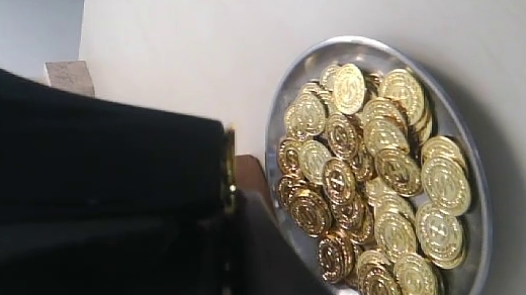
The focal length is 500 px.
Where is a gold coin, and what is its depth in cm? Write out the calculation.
Position in the image: (446, 185)
Edges: (435, 157), (457, 214)
Apparent size = √((457 - 435)² + (214 - 157)²) = 61 px
Actual size ≈ 3.3 cm
Depth = focal length · actual size / apparent size = 500 · 3.3 / 61 = 27.0 cm
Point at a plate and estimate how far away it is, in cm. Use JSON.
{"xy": [372, 56], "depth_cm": 32.2}
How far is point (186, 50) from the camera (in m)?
0.589
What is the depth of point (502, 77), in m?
0.256
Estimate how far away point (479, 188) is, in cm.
25.7
